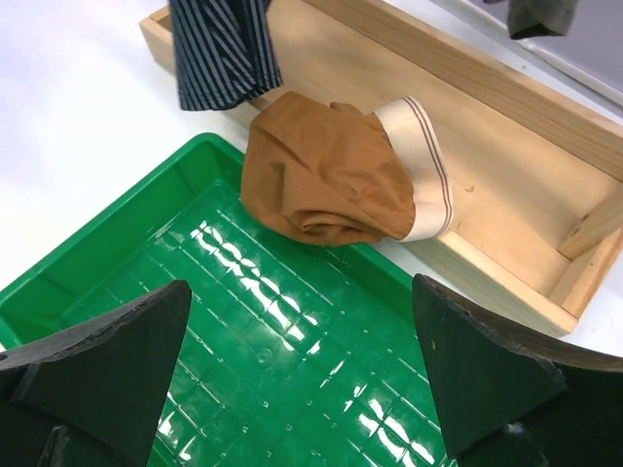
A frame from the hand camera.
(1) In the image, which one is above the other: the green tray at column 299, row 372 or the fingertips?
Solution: the fingertips
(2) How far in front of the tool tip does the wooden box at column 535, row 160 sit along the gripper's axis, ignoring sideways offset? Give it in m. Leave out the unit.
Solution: 0.260
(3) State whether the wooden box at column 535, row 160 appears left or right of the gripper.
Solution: right
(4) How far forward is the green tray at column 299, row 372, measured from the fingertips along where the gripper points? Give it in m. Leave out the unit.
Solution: 0.043
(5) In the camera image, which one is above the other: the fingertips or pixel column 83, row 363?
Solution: the fingertips
